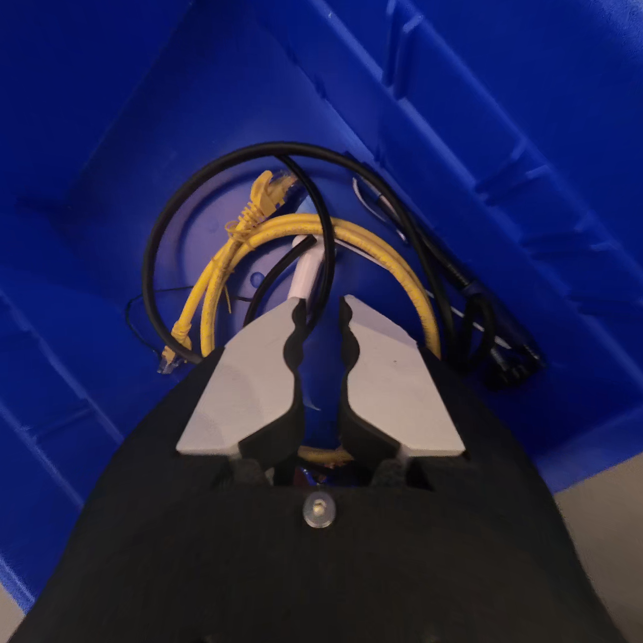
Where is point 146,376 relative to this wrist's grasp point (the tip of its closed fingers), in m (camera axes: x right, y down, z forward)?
(-0.111, 0.045, 0.028)

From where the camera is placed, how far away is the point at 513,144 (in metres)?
0.07

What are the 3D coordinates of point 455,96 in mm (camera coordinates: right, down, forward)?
(35, -59, 71)

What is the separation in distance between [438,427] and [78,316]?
202 millimetres

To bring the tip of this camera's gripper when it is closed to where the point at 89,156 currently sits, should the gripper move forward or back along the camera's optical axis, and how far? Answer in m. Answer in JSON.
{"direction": "forward", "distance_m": 0.027}

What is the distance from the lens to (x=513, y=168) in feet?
0.23

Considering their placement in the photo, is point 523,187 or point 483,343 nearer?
point 523,187

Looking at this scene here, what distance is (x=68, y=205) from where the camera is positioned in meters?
0.18

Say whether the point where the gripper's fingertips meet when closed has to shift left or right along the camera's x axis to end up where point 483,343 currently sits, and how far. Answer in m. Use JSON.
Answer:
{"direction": "right", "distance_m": 0.076}

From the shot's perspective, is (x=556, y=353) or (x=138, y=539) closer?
(x=138, y=539)

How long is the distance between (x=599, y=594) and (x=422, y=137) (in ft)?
0.83

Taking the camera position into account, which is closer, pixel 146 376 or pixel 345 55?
pixel 345 55

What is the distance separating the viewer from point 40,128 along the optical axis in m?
0.14

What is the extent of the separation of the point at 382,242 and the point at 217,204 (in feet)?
0.33

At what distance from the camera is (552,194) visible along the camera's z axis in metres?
0.07

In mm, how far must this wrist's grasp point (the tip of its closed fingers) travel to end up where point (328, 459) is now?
87

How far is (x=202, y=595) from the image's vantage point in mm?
40

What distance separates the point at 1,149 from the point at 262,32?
149 mm

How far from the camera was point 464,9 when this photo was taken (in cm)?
5.5

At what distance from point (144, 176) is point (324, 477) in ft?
0.69

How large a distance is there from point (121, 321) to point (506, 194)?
21.8 cm

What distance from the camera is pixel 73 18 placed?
122mm

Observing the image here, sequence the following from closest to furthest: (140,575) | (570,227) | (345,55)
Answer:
(140,575) < (570,227) < (345,55)

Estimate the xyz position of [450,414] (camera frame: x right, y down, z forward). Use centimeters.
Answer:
(3.4, 2.4, 7.0)

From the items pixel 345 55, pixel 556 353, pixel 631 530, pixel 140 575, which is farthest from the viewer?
pixel 631 530

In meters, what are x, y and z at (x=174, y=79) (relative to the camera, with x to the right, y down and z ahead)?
(-0.083, -0.136, 0.152)

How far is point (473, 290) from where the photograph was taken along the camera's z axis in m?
0.13
